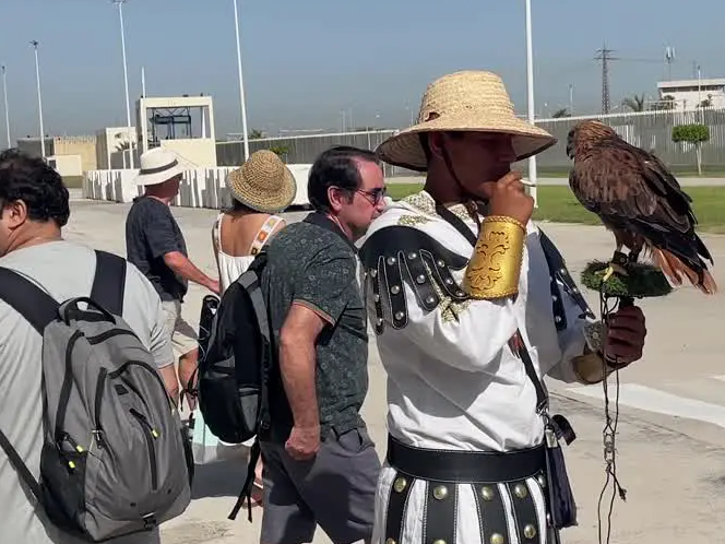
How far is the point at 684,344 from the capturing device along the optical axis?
32.7ft

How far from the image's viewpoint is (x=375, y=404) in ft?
27.2

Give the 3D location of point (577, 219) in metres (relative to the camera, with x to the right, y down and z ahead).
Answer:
(5.15, -1.27, 26.05)

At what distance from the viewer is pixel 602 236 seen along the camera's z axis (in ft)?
67.6

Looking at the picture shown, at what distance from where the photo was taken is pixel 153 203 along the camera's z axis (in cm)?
725

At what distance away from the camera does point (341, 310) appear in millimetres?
3842

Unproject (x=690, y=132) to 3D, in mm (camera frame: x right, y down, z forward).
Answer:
(13498, -5736, 44003)

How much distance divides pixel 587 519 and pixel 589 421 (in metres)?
2.05

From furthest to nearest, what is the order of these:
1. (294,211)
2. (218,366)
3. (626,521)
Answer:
(294,211) → (626,521) → (218,366)

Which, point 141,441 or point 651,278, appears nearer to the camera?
point 651,278

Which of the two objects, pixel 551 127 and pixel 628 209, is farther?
pixel 551 127

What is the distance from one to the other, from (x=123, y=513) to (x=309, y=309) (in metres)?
0.96

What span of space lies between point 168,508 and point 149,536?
175 mm

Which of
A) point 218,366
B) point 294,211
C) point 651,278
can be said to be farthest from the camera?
point 294,211

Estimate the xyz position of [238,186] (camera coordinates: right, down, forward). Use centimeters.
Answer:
(-62, -43, 562)

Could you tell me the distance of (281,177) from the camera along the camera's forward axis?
560 centimetres

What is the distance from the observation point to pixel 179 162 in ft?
25.5

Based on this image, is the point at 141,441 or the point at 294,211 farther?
the point at 294,211

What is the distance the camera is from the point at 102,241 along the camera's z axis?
26498mm

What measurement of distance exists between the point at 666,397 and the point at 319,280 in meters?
4.89

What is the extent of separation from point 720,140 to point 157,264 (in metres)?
53.1

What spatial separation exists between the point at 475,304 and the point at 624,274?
1.33 feet

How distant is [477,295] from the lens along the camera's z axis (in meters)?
2.41
